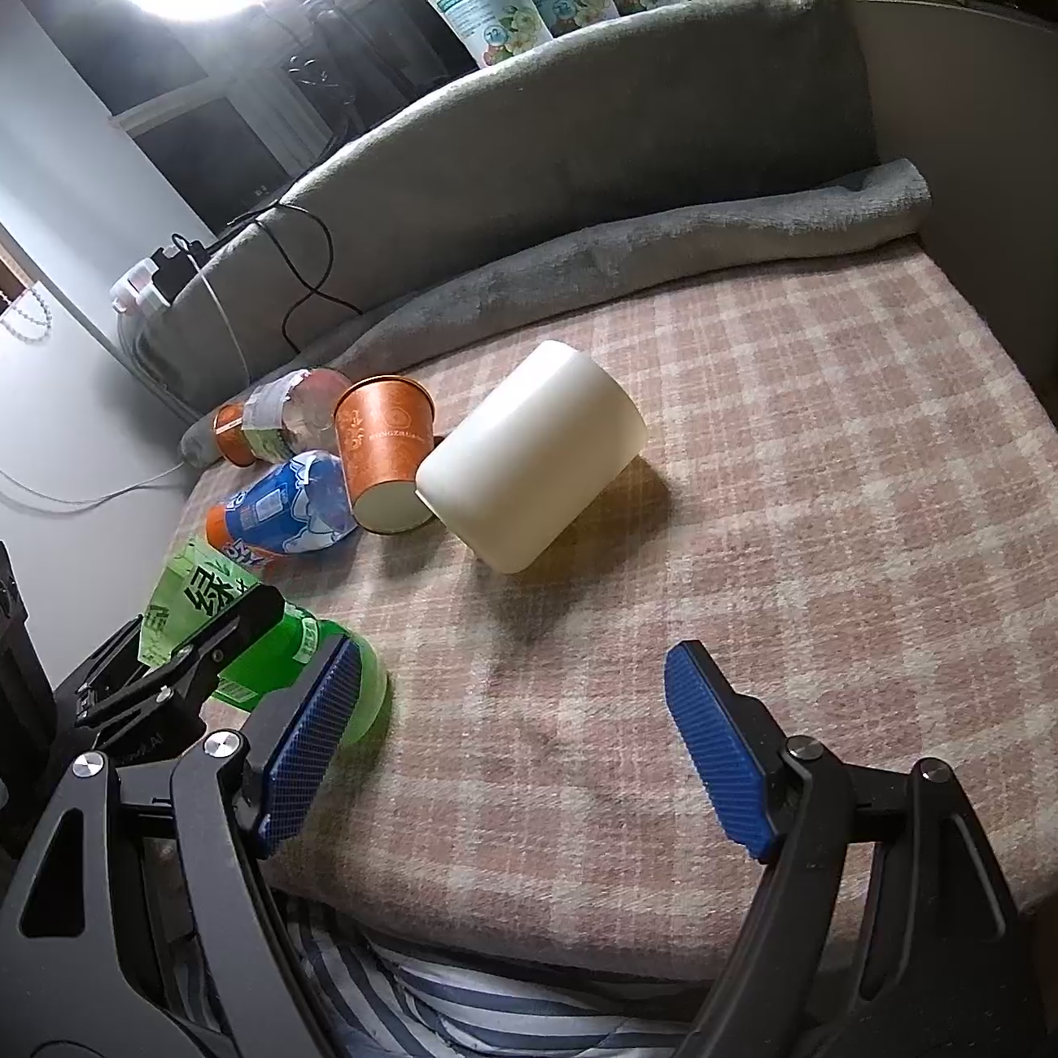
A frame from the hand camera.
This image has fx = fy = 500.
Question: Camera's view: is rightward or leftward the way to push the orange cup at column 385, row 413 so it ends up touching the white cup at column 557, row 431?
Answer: rightward

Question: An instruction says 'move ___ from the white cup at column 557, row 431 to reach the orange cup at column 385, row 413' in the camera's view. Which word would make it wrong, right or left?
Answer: right

